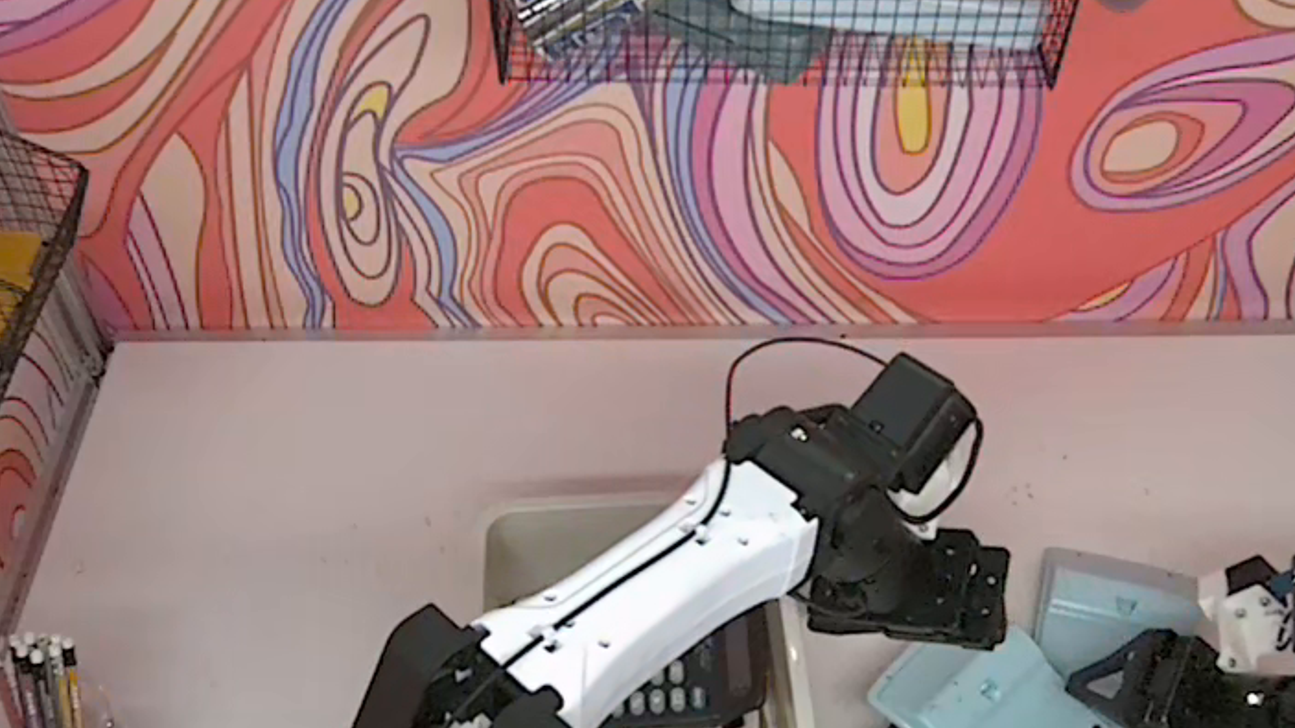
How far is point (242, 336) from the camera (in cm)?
126.1
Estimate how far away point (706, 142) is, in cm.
112.3
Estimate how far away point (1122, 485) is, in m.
1.11
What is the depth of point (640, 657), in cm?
59.9
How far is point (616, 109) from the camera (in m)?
1.10
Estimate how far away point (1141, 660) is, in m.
0.85
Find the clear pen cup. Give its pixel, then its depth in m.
(32, 719), 0.843 m
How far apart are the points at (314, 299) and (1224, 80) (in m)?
0.80
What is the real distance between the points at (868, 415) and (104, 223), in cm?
75.3
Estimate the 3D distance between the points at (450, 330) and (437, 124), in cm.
22.4
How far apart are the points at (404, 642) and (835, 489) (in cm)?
22.8
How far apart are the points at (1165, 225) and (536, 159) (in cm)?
55.2
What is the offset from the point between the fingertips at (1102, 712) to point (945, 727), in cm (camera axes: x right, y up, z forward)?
-11.3, -0.5, -2.4
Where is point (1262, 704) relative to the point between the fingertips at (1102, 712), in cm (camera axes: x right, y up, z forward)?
5.3, 2.9, -13.2
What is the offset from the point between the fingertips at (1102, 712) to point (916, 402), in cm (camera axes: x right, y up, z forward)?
-16.1, 20.5, -18.5
